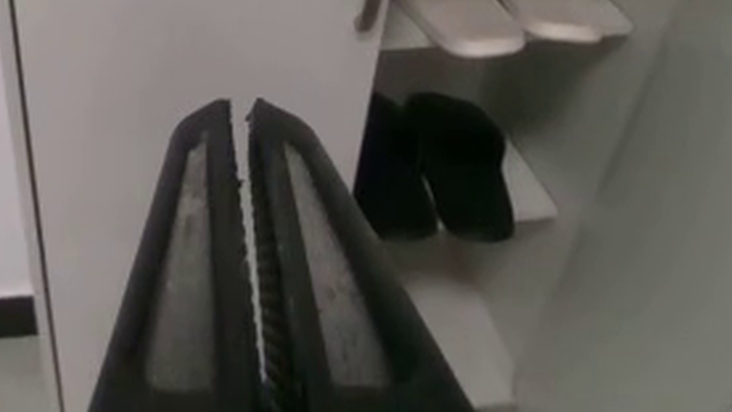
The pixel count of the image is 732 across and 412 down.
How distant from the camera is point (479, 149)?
0.830m

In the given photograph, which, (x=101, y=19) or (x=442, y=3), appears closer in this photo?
(x=101, y=19)

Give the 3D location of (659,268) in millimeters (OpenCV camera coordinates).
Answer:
(209, 44, 705)

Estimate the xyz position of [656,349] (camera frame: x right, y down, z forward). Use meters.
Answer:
(0.211, 0.107, 0.723)

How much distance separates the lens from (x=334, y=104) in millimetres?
568

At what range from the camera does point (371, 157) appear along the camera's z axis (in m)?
0.795

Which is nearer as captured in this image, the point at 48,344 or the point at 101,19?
the point at 101,19

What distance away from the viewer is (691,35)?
63.5 cm

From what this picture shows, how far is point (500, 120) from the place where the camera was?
2.924 feet

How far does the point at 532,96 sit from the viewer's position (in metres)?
0.836

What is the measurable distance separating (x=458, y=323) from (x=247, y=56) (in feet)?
1.675

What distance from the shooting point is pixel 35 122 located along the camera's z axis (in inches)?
19.55

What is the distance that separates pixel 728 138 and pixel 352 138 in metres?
0.240

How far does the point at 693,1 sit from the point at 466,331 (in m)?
0.432

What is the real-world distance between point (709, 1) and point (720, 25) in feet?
0.056

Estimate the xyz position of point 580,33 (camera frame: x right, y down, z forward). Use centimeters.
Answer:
(14.5, -12.2, 65.0)

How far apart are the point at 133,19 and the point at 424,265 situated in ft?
1.916

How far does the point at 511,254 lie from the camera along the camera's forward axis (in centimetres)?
90.2

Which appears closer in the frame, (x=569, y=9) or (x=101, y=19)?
(x=101, y=19)

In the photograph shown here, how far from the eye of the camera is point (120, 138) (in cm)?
52.8

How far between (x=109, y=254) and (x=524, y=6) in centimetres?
34.8
